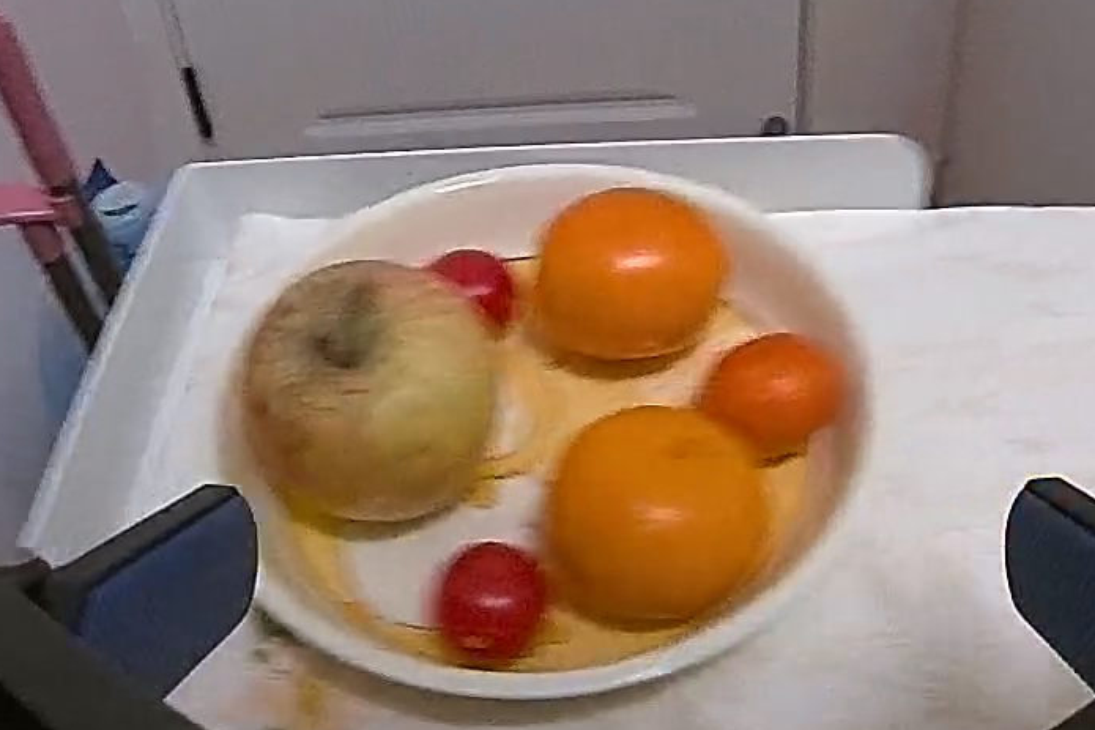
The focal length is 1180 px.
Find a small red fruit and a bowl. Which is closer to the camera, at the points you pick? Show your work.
Small red fruit: at (492, 590), depth: about 27.8 cm
Bowl: at (352, 590), depth: about 30.8 cm
Depths: 27.8 < 30.8
Closer to the camera: small red fruit
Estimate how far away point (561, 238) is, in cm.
35.0
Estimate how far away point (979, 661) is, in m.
0.288
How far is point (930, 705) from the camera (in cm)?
27.9
